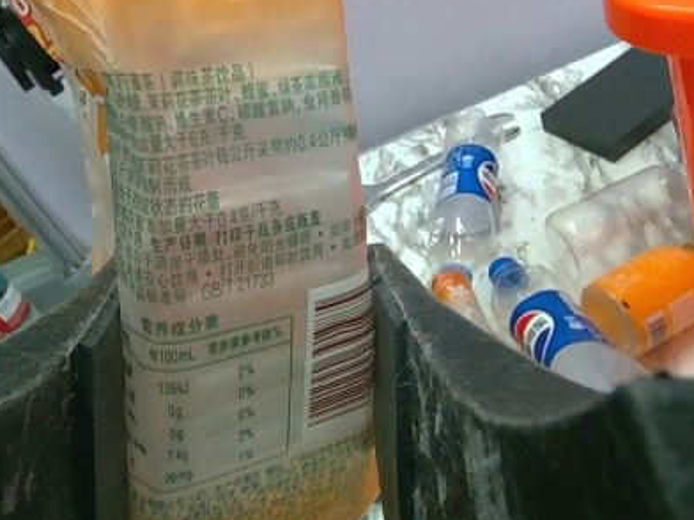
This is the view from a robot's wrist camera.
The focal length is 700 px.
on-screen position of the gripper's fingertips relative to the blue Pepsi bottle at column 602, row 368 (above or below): Above
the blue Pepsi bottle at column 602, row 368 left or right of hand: Right
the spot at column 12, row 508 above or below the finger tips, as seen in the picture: Below
